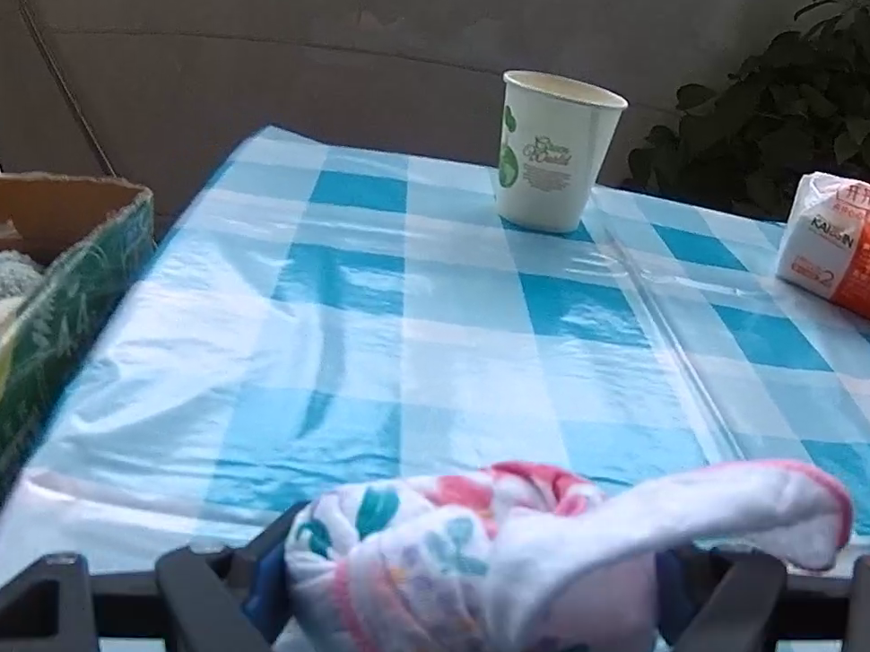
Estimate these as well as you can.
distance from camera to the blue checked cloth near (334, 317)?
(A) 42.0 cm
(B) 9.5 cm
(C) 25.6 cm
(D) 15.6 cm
C
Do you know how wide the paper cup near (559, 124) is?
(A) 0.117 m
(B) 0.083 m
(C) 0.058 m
C
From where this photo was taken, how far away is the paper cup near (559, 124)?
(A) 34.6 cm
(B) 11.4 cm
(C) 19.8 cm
A
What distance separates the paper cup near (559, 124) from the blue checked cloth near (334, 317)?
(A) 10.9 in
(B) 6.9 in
B
